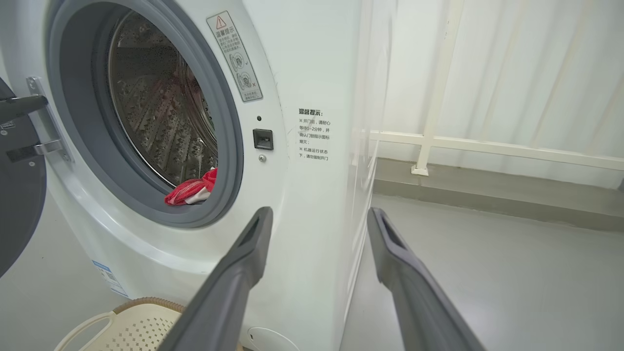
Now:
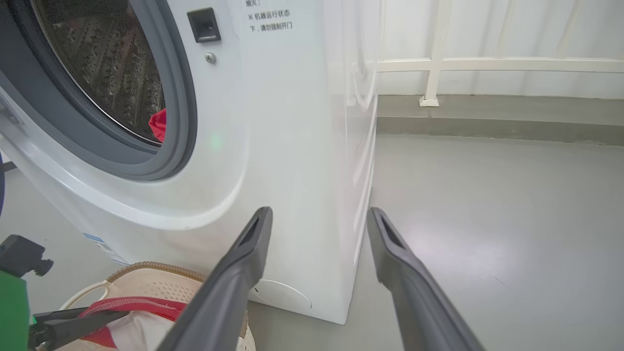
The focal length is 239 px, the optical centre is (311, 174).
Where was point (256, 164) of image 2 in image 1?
[281, 233]
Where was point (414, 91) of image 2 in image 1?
[407, 158]
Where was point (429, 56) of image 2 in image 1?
[421, 133]
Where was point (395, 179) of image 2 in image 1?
hidden
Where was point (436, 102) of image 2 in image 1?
[425, 172]
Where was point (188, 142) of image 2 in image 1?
[227, 205]
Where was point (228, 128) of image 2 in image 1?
[263, 202]
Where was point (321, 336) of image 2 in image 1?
out of view
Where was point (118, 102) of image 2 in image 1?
[154, 150]
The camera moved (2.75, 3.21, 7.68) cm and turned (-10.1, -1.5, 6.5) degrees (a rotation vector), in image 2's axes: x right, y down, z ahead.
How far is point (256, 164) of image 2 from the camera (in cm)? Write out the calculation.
Same point in image 1: (281, 233)
Lens distortion: small
Without the rotation = (281, 233) rotated by (10.1, 1.5, -6.5) degrees = (292, 192)
Disparity in x = 292 - 256 = 36 px
Pixels from centre = 292 - 311 = -19 px
Depth = (focal length * move right - pixels from centre * move ahead) / disparity = (239 * 2.75 - (-19) * 7.68) / 36 = (657.25 - (-145.92)) / 36 = 803.17 / 36 = 22.3 cm
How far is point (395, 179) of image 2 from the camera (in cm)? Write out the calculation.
Same point in image 1: hidden, so can't triangulate
Depth: about 70.0 cm
